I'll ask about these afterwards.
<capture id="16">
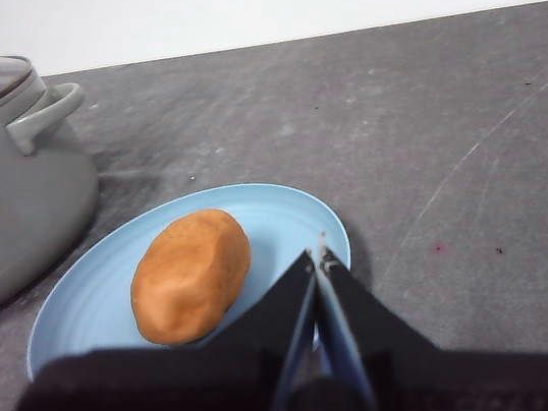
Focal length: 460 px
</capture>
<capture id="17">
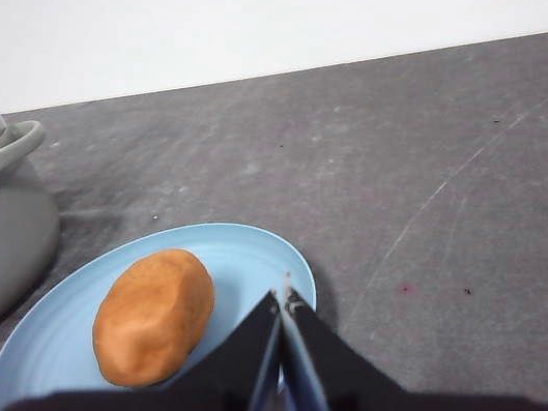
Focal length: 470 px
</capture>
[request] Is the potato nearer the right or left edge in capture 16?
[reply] Left.
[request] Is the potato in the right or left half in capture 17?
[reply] Left.
